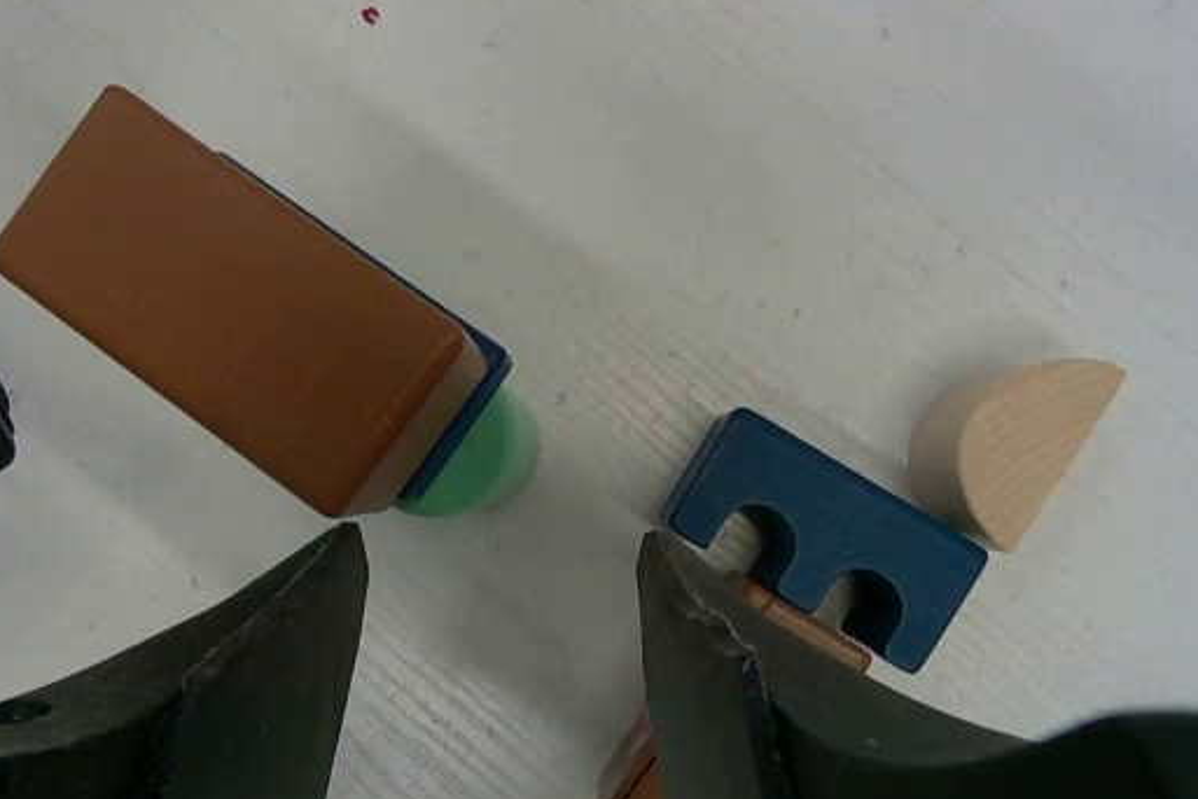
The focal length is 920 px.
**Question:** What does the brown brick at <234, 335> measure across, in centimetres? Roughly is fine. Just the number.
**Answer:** 3

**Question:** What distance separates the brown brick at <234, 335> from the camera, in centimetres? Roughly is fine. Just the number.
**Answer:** 12

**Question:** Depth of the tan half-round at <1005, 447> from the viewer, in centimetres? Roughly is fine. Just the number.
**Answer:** 18

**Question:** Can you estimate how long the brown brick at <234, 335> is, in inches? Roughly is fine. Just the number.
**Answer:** 3

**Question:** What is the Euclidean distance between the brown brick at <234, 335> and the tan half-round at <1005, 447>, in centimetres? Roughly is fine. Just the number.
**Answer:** 15

